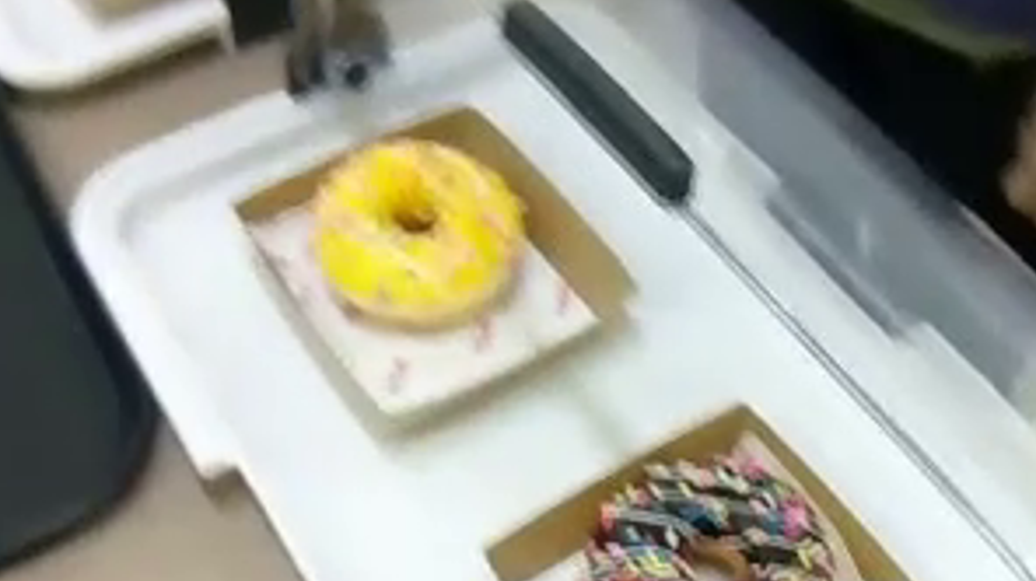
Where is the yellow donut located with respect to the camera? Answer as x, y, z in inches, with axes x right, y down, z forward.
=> (-2.0, -1.3, 22.9)
